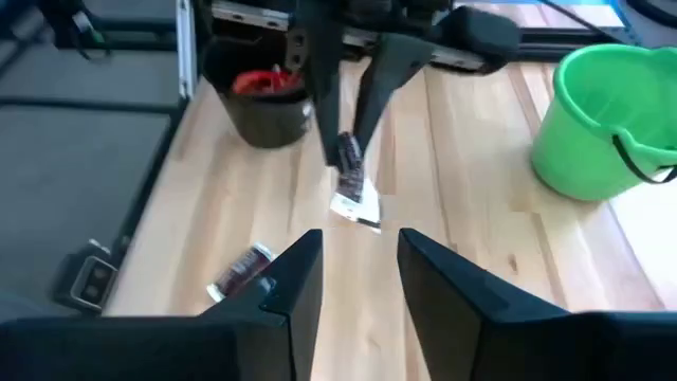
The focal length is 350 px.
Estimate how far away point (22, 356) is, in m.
0.035
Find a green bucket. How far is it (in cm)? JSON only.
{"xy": [605, 144], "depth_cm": 32.9}
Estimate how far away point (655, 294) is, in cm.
36.8
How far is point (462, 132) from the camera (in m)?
0.500
